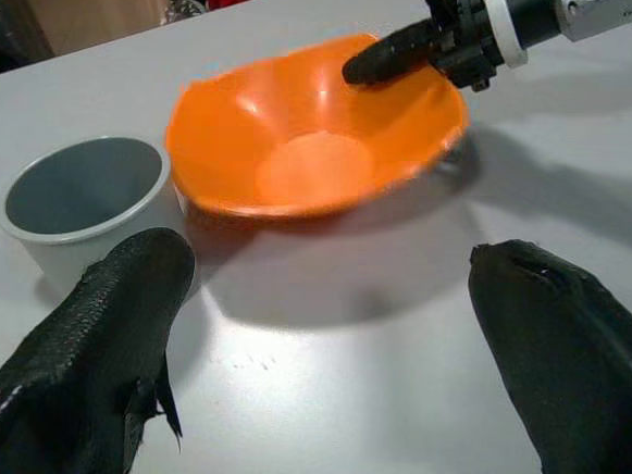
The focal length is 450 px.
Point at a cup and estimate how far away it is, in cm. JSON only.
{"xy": [100, 190], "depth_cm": 27.1}
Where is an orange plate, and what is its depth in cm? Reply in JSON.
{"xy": [272, 137], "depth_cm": 36.2}
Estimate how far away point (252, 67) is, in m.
0.361
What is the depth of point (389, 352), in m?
0.227
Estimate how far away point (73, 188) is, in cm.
26.5
